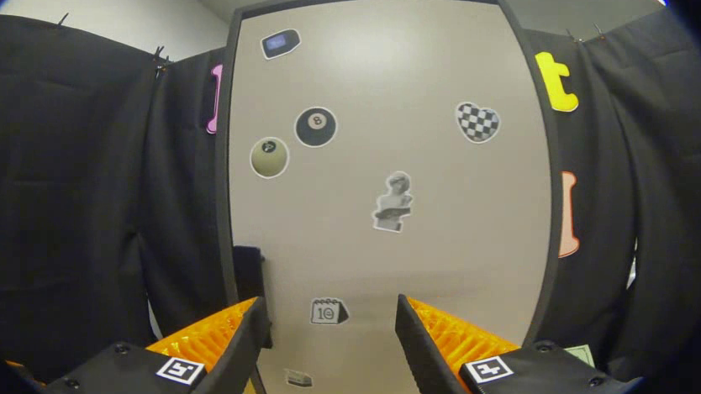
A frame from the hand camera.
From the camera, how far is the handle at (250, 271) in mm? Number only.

255

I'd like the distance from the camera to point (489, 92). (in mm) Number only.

244

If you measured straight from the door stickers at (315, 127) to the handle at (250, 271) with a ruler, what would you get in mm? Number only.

186

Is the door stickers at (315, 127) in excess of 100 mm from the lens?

yep

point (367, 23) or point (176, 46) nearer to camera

point (367, 23)

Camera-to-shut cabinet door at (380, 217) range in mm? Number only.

265

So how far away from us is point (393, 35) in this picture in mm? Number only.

256

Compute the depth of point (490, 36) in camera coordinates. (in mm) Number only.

238

